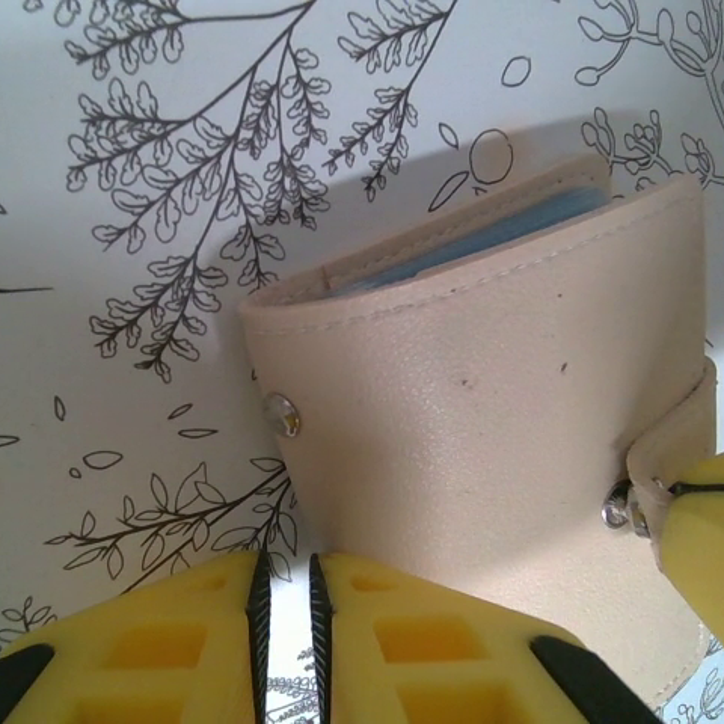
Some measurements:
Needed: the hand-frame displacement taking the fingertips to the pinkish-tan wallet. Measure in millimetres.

Right 27 millimeters / up 32 millimeters / forward 2 millimeters.

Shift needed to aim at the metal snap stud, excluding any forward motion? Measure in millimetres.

Left 2 millimeters / up 29 millimeters.

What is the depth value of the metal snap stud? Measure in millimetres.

83 millimeters.

